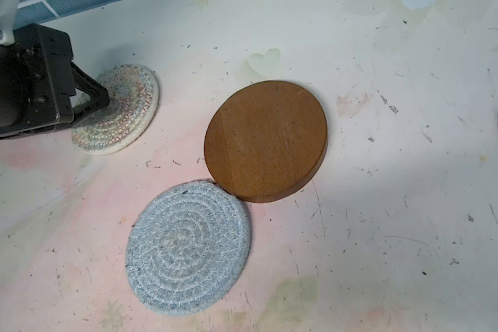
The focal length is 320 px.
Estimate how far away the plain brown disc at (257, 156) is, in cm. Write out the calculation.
Actual size ≈ 10.9 cm
Edge pixels: (236, 196), (297, 85)
Size in pixels = √((297 - 236)² + (196 - 85)²) = 127 px
Depth = focal length · actual size / size in pixels = 320 · 10.9 / 127 = 27.5 cm
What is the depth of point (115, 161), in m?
0.32
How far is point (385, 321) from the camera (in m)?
0.21
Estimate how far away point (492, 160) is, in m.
0.23
